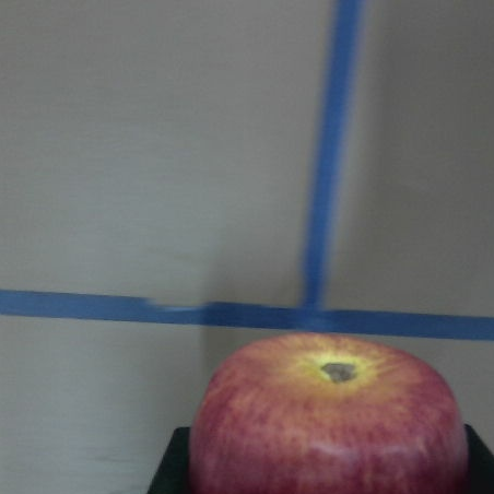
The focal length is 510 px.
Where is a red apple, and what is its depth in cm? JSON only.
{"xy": [318, 428], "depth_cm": 12.0}
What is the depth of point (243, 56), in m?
0.183
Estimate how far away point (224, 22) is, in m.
0.180
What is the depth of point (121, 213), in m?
0.192
